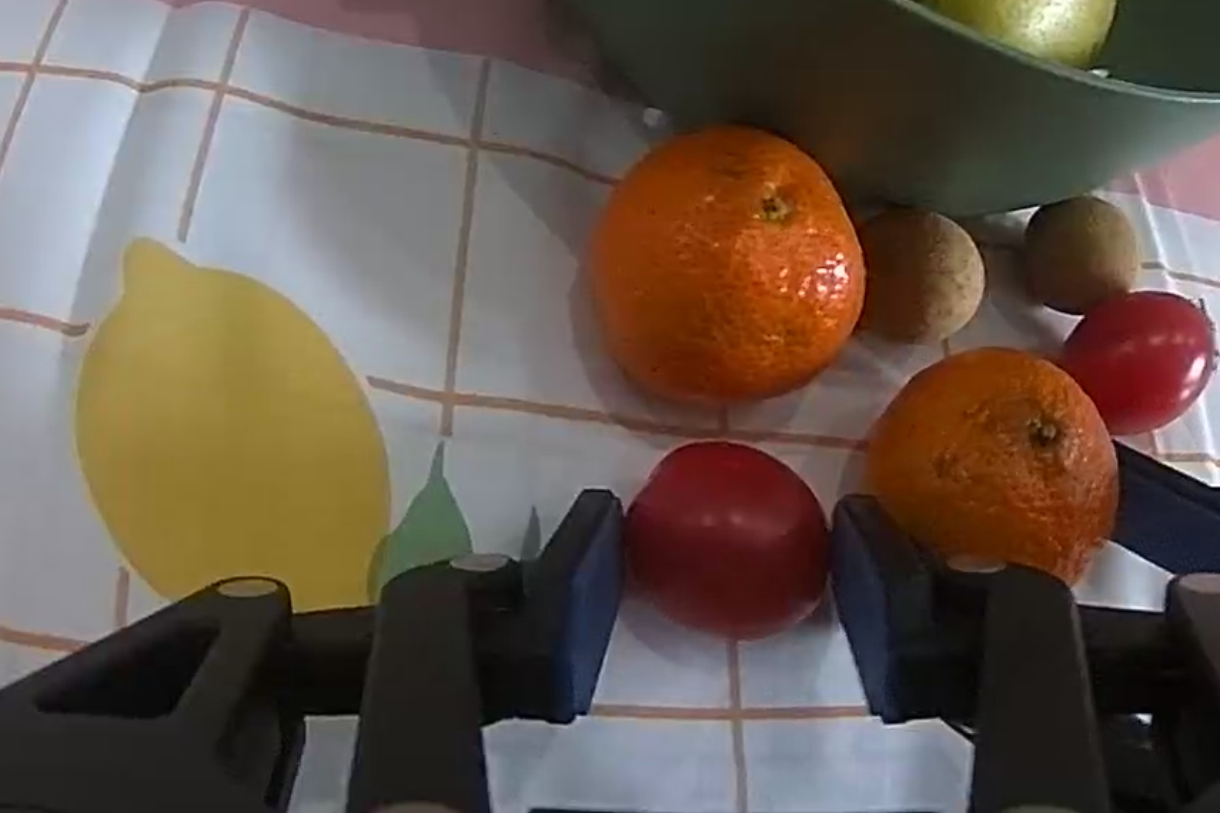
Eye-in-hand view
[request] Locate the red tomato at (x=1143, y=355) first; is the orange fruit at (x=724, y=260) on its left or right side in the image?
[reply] Left.
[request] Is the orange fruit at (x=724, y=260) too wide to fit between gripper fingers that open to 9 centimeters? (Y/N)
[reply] N.
